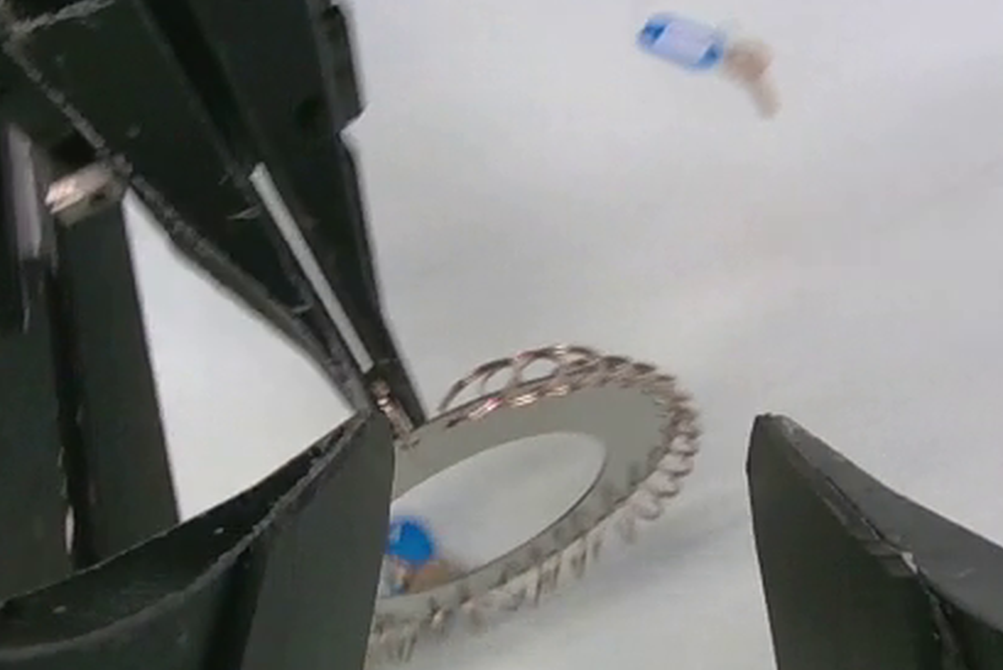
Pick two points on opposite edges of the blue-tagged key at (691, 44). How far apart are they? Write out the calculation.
Real span ≈ 4.8 cm
Edge pixels: (643, 29), (722, 55)
Apparent span = √((722 - 643)² + (55 - 29)²) = 83 px
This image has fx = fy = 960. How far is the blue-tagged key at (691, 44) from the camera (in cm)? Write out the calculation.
Depth = focal length · real span / apparent span = 960 · 4.8 / 83 = 55.5 cm
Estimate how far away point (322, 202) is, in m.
0.203
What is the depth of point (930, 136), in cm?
51.4
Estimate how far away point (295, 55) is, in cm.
18.3
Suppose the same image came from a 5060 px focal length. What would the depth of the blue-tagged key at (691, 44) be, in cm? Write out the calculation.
Depth = focal length · real span / apparent span = 5060 · 4.8 / 83 = 292.6 cm
